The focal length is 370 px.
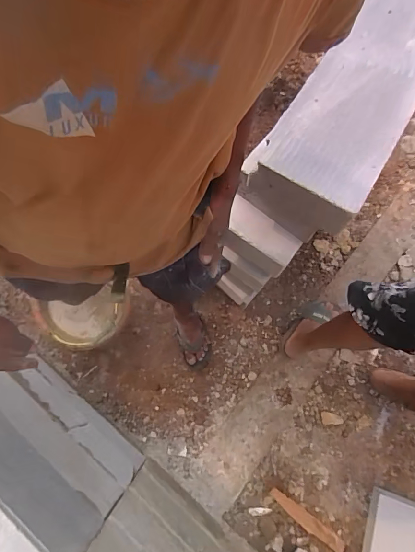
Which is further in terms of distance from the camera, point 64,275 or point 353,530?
point 353,530

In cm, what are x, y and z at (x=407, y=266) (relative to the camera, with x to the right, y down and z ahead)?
(82.0, -4.1, 148.5)

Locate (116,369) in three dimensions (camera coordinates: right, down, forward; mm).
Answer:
(-318, 328, 1327)

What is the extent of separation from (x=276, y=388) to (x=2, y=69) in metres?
1.292

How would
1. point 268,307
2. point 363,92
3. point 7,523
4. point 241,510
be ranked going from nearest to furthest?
point 7,523 < point 363,92 < point 241,510 < point 268,307

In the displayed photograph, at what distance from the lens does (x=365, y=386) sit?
1.320 meters

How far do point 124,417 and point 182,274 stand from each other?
80.6 cm

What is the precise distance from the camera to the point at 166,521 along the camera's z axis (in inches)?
33.58

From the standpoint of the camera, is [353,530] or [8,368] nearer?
[8,368]

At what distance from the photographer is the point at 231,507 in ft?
4.001

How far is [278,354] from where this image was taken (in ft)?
4.442

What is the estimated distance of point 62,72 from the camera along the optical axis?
18.3 cm

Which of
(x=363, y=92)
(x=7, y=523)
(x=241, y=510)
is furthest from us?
(x=241, y=510)

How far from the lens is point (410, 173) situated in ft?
5.384

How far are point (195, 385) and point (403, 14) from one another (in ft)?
3.923

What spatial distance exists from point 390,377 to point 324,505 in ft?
1.564

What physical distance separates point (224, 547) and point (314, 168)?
1.064 m

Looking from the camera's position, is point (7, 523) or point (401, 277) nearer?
point (7, 523)

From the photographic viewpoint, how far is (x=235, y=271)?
3.383 feet

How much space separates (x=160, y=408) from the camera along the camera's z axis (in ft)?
4.241

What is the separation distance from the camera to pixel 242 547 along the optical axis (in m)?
1.202

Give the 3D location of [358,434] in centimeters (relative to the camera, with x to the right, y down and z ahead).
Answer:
(51.3, 53.8, 126.5)

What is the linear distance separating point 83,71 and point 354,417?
137.4cm
